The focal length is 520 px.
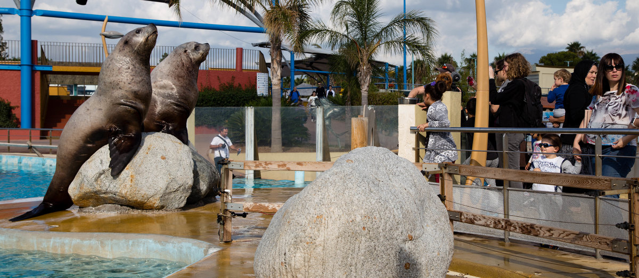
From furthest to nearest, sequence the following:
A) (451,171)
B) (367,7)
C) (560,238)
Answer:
1. (367,7)
2. (451,171)
3. (560,238)

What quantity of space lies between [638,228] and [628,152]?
4.91 feet

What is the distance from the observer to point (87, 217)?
22.0 ft

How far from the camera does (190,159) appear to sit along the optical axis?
23.2ft

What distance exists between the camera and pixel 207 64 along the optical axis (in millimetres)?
28312

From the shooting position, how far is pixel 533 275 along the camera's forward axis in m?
3.68

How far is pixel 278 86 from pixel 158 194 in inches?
395

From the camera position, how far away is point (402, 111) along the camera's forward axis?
22.3 feet

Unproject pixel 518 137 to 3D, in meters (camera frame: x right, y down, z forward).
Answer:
(2.24, -0.01, 5.84)

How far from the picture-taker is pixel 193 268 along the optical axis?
403 cm

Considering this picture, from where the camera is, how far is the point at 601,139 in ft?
14.0

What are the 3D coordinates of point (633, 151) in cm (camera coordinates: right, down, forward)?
(269, 11, 445)

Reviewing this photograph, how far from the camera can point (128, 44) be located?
712cm

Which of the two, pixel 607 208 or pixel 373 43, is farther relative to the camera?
pixel 373 43

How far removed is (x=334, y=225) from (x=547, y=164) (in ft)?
10.9

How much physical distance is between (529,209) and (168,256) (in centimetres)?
338

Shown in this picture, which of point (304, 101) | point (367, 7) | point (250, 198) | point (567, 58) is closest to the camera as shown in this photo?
point (250, 198)

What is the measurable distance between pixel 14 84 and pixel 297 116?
58.2 ft

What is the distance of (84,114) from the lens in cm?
696

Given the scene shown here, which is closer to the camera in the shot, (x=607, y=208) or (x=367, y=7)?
(x=607, y=208)

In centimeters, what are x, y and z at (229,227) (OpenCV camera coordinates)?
(-85, 84, 491)

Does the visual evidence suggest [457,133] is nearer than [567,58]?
Yes

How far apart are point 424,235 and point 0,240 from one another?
4635mm
